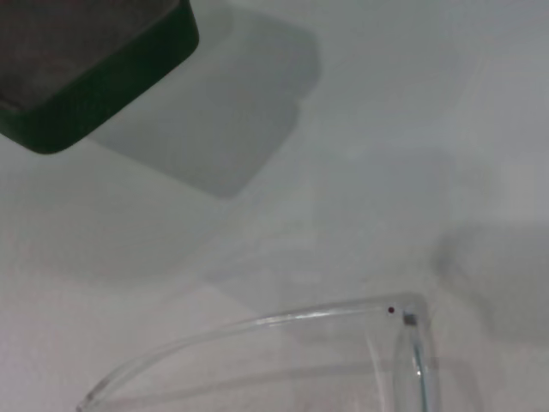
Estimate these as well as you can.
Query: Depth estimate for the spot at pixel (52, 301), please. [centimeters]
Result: 25.9
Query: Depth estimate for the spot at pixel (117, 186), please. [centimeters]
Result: 28.0
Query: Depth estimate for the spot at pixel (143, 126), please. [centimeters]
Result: 29.3
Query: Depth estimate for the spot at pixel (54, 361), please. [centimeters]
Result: 24.8
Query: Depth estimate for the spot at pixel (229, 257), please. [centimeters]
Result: 25.8
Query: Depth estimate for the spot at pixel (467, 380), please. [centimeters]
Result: 22.8
